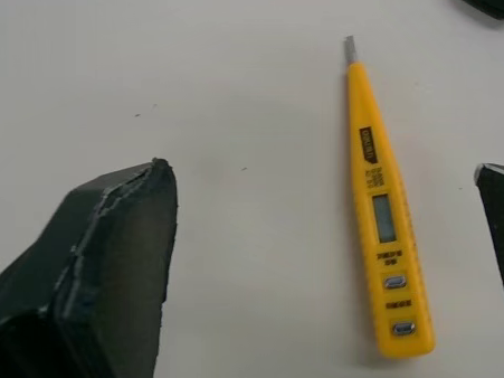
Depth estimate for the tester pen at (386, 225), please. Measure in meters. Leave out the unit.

0.14

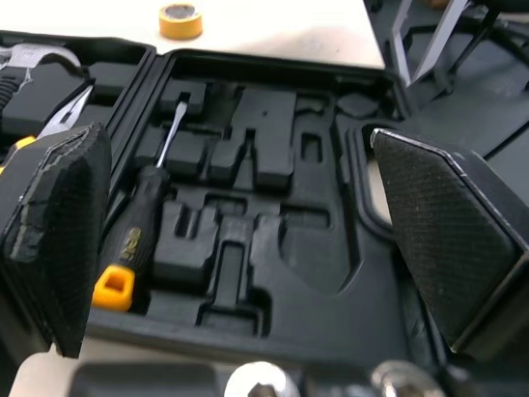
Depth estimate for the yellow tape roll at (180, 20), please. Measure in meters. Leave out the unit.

0.39

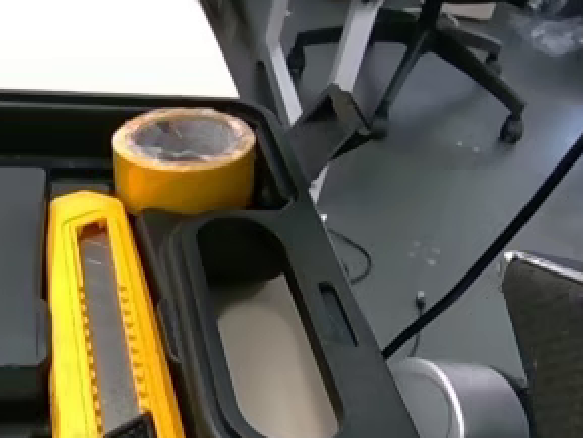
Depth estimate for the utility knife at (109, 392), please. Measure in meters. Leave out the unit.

0.20

